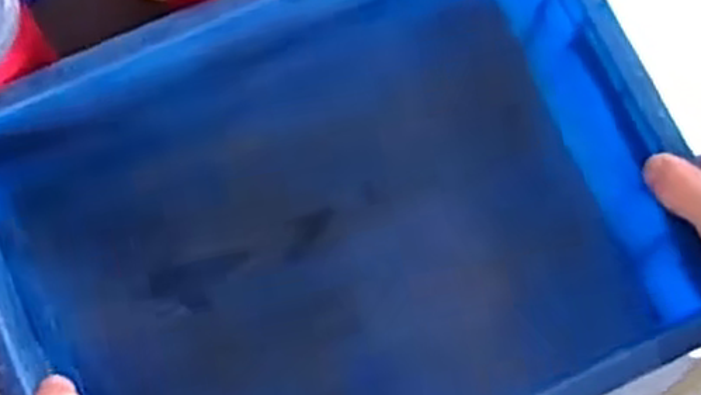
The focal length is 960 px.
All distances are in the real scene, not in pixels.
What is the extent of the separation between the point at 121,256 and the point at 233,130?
10.7 centimetres

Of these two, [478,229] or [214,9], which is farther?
[478,229]

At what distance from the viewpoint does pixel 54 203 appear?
59.6cm

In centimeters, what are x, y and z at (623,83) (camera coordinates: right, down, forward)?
(15.8, -6.5, 56.3)

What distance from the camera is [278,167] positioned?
0.614 metres

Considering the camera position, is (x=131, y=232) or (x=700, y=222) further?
(x=131, y=232)

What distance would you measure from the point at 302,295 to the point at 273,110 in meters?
0.119

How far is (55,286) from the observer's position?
59.3 cm

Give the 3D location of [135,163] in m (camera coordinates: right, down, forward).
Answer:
(-0.136, -0.021, 0.607)

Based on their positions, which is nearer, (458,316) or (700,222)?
(700,222)

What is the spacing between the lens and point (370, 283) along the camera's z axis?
612 mm

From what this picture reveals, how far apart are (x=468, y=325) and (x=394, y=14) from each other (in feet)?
0.663

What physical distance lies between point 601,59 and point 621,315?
0.568 feet

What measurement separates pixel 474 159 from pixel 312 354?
0.167 metres

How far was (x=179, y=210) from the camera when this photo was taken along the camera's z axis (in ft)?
2.011

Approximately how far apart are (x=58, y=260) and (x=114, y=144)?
0.264ft

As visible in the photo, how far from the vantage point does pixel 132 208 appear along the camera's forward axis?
0.608 meters

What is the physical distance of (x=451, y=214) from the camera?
62.9cm

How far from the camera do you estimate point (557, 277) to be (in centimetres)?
63.8

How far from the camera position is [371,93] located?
0.611 m

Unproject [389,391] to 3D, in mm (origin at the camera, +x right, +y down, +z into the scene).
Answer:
(25, 123, 605)
